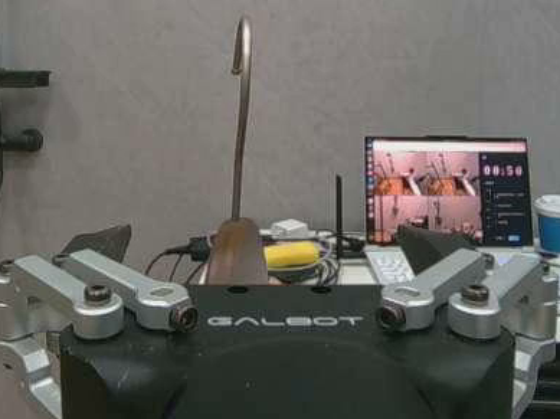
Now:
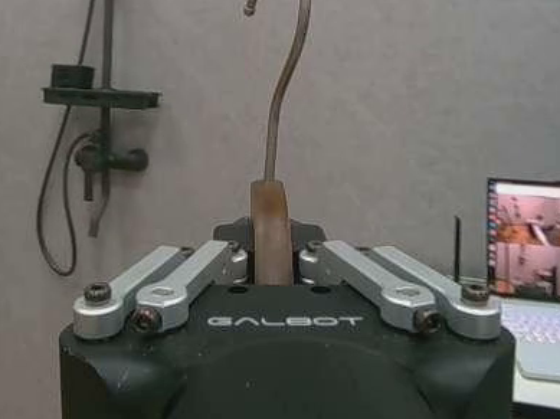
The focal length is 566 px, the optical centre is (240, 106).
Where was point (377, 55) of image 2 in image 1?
[263, 25]
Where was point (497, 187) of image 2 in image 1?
[373, 145]
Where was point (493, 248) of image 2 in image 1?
[371, 201]
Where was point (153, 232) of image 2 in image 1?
[51, 212]
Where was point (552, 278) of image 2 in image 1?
[423, 225]
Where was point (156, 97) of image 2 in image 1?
[46, 75]
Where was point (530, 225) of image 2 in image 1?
[404, 178]
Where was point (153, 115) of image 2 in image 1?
[43, 94]
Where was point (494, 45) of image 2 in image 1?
[370, 13]
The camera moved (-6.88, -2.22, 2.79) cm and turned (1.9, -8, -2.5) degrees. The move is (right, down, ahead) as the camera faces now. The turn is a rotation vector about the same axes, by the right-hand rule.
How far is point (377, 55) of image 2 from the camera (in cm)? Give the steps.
Same point in image 1: (263, 25)
Lens distortion: small
Without the rotation = (263, 25) rotated by (-1.9, 8, 2.5) degrees = (346, 46)
Disparity in x = 346 - 377 = -31 px
Pixels from centre = 346 - 240 = 106 px
Depth = (focal length * move right - pixels from centre * move ahead) / disparity = (566 * (-6.88) - 106 * 2.79) / (-31) = (-3894.08 - 295.74) / (-31) = -4189.82 / (-31) = 135.2 cm
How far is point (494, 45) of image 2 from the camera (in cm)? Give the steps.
Same point in image 1: (370, 13)
Lens distortion: small
Without the rotation = (370, 13) rotated by (-1.9, 8, 2.5) degrees = (459, 36)
Disparity in x = 459 - 494 = -35 px
Pixels from centre = 459 - 240 = 219 px
Depth = (focal length * move right - pixels from centre * move ahead) / disparity = (566 * (-6.88) - 219 * 2.79) / (-35) = (-3894.08 - 611.01) / (-35) = -4505.09 / (-35) = 128.7 cm
